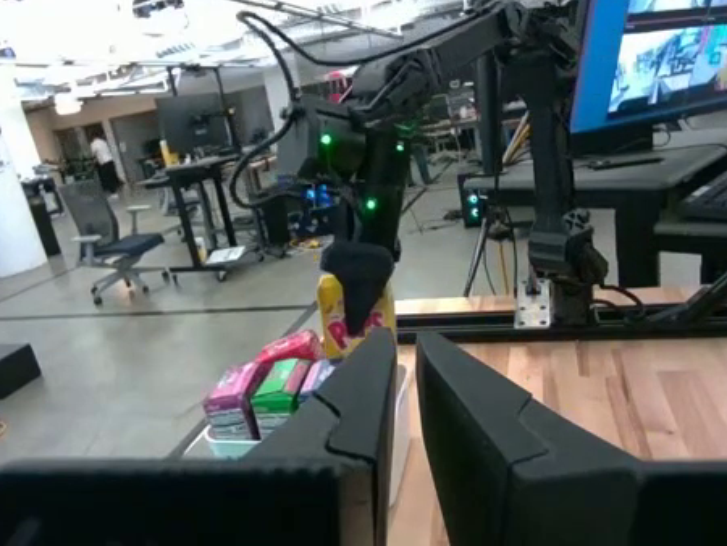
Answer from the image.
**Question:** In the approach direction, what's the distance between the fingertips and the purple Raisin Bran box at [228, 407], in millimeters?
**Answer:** The purple Raisin Bran box at [228, 407] is 311 mm ahead.

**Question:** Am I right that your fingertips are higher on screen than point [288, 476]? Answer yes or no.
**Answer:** Yes.

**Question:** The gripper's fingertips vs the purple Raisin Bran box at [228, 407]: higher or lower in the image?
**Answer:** In the image, the gripper's fingertips appear higher than the purple Raisin Bran box at [228, 407].

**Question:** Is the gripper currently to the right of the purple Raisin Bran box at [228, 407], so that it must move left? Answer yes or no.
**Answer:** Yes.

